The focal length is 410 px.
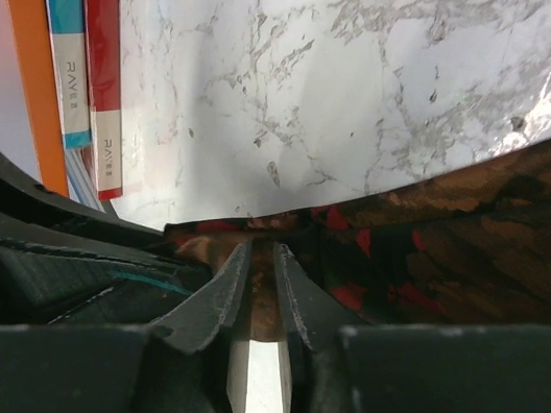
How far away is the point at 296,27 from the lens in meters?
0.140

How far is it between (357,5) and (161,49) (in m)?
0.145

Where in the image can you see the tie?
[479, 226]

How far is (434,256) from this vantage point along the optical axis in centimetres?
10.8

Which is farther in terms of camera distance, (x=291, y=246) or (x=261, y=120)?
(x=261, y=120)

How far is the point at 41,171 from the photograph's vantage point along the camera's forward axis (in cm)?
33.1

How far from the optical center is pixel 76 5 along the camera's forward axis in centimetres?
25.1

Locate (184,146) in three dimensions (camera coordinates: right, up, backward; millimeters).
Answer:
(-54, 35, -238)

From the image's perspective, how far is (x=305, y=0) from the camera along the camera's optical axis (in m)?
0.133

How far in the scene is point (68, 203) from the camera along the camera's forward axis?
18.1 cm

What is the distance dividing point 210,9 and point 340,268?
127 millimetres

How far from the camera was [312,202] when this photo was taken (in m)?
0.158

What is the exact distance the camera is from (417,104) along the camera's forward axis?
0.112 meters

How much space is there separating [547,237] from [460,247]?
0.020m

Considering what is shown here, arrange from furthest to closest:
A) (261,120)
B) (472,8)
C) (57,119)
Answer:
(57,119) > (261,120) > (472,8)

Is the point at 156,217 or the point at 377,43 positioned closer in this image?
the point at 377,43

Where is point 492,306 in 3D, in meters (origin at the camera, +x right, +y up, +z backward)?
(0.051, -0.024, -0.097)
